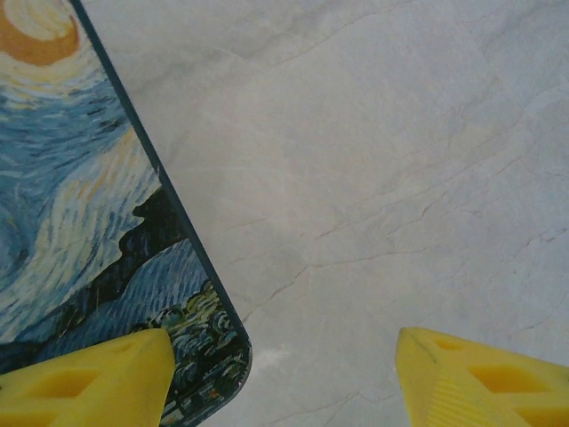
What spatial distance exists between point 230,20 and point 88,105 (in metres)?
0.12

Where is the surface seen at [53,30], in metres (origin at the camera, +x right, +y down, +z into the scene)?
(-0.054, -0.044, 0.083)

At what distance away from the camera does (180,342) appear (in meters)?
0.10

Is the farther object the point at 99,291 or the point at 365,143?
the point at 365,143

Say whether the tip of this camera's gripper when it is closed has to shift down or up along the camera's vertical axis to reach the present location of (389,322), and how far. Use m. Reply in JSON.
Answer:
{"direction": "down", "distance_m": 0.033}

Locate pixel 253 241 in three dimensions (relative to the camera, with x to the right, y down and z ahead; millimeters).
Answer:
(-13, 14, 183)

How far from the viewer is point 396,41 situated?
22.3 centimetres

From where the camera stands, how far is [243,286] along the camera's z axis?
181 mm

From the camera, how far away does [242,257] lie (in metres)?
0.18

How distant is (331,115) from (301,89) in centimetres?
2.3

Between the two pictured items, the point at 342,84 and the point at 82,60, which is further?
the point at 342,84

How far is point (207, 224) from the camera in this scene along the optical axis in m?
0.17

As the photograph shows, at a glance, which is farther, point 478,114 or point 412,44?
point 478,114

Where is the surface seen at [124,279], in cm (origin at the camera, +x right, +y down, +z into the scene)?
(-4.0, 1.7, 8.9)

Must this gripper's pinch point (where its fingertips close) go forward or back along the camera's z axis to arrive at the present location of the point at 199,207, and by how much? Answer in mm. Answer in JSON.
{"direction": "forward", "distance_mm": 79}

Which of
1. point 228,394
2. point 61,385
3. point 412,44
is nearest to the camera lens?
point 61,385

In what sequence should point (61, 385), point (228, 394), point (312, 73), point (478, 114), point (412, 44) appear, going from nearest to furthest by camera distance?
point (61, 385) < point (228, 394) < point (312, 73) < point (412, 44) < point (478, 114)

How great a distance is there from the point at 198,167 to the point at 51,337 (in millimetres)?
104

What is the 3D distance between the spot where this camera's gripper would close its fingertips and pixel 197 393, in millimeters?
27

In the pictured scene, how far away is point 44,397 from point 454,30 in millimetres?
295

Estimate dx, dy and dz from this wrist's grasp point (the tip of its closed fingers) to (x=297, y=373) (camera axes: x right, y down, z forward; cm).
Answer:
(0.9, 5.3, 10.1)

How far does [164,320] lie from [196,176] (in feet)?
0.30

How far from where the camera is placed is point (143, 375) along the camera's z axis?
77 millimetres

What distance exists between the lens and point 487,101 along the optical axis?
25.8 centimetres

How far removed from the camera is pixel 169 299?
3.69 inches

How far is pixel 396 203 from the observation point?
222 millimetres

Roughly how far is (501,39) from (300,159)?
202mm
